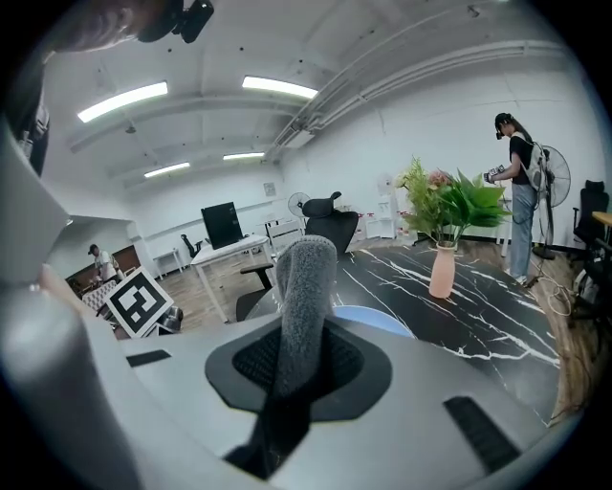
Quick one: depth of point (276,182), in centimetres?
around 535.0 centimetres

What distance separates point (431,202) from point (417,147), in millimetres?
around 2743 millimetres

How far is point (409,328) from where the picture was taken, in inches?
around 9.0 inches

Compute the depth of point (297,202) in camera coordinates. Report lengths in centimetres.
around 471.3 centimetres

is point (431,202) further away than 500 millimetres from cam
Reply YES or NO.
NO

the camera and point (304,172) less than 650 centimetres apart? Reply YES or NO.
YES

